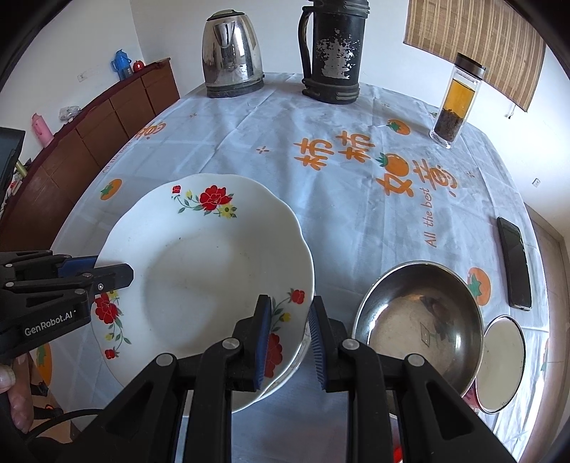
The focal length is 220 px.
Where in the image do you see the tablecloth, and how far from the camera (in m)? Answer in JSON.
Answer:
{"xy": [321, 118], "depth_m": 0.370}

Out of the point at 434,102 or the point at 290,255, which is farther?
the point at 434,102

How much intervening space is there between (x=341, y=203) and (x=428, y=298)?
153mm

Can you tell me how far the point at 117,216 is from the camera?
0.27 metres

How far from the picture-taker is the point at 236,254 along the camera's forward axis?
0.16 metres

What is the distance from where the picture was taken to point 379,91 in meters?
0.48

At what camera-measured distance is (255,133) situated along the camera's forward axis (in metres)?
0.35

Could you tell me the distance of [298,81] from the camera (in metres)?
0.49

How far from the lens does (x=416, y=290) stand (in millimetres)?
163

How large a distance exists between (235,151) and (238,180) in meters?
0.19

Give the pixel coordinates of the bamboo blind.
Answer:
[477, 46]

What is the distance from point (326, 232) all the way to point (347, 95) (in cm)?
36.2

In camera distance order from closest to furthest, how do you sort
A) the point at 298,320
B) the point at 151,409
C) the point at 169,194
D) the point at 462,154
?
the point at 151,409
the point at 298,320
the point at 169,194
the point at 462,154

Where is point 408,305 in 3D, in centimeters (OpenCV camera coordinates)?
(10.7, 5.3, 16.6)

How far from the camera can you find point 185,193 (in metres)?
0.17

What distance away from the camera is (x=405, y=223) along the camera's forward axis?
248mm

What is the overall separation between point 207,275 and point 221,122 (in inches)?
13.91

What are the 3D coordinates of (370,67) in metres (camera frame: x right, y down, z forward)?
(0.615, -1.315, 1.129)
